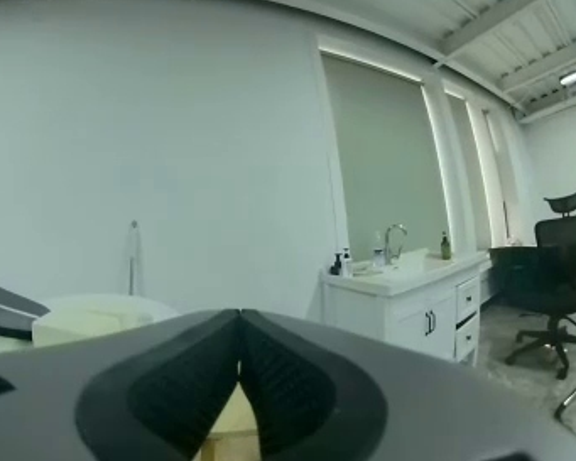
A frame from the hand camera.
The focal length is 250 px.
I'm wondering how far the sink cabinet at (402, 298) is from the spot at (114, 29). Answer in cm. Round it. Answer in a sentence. Going straight from the spot at (114, 29) to the sink cabinet at (402, 298) covers 205 centimetres.
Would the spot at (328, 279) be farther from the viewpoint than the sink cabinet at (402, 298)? Yes.
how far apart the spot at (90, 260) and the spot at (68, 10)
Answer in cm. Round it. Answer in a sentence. The straight-line distance between the spot at (90, 260) and the spot at (68, 10) is 151 centimetres.
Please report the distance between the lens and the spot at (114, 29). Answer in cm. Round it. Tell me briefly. The spot at (114, 29) is at a depth of 96 centimetres.
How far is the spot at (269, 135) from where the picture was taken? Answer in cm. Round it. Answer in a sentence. By my estimate, the spot at (269, 135) is 135 centimetres from the camera.
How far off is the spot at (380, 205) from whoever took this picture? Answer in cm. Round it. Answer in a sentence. By my estimate, the spot at (380, 205) is 185 centimetres from the camera.
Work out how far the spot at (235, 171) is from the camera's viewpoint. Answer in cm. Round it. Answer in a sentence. Seen from the camera, the spot at (235, 171) lies at a depth of 126 centimetres.
